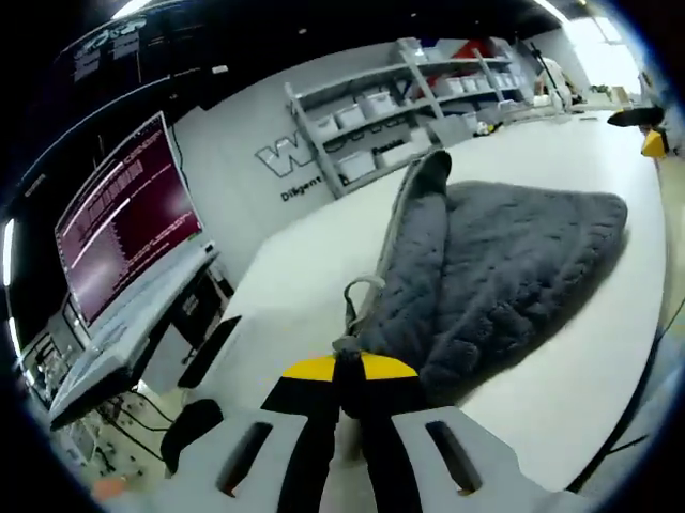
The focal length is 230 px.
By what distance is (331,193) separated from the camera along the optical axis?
108.93 inches

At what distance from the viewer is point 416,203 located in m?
0.262

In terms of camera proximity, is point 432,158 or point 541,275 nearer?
point 541,275

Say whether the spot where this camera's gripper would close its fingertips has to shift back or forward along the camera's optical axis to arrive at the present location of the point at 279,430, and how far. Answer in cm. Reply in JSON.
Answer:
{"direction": "back", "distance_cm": 7.0}

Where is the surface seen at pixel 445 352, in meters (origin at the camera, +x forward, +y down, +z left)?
(0.102, 0.049, -0.050)

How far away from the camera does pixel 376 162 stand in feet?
8.778

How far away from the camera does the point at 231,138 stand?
2.266 m

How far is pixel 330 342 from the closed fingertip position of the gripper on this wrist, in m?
0.083

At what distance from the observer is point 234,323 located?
0.316 meters

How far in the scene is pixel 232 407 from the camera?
16.3 cm

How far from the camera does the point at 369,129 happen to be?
8.724 feet

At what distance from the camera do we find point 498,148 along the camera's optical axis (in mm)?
606

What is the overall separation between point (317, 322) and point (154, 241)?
10.07 inches

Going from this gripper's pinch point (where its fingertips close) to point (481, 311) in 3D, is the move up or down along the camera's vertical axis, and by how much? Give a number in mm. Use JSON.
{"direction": "up", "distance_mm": 20}

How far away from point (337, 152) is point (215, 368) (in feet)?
9.260

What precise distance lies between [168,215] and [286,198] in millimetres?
2539

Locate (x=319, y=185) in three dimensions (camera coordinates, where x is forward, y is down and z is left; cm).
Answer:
(270.8, -88.1, 34.8)

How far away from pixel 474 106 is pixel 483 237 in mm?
4317

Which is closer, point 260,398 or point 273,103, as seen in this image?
point 260,398

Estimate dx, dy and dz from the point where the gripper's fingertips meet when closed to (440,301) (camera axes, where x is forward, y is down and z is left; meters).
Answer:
(0.027, -0.018, -0.069)

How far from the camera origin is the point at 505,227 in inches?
7.46

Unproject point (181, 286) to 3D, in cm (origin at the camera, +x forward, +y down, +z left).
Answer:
(14.3, 2.4, 13.0)

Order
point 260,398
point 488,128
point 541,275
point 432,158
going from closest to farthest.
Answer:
point 541,275 < point 260,398 < point 432,158 < point 488,128

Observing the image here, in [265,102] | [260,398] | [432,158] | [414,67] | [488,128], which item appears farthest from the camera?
[265,102]

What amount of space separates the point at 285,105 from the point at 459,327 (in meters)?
3.096

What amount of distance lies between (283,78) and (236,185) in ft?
5.190

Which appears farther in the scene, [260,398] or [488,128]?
[488,128]
